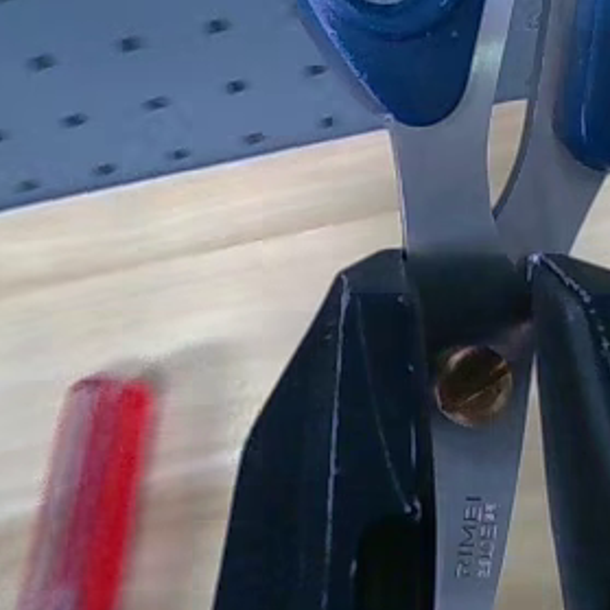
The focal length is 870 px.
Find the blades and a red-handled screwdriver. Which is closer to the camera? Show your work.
Blades: at (475, 173), depth ≈ 9.9 cm
Red-handled screwdriver: at (92, 512), depth ≈ 20.6 cm
Compare the depths: 9.9 < 20.6
Closer to the camera: blades
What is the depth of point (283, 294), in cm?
24.5
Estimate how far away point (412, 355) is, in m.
0.079
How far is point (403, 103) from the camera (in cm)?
9.5
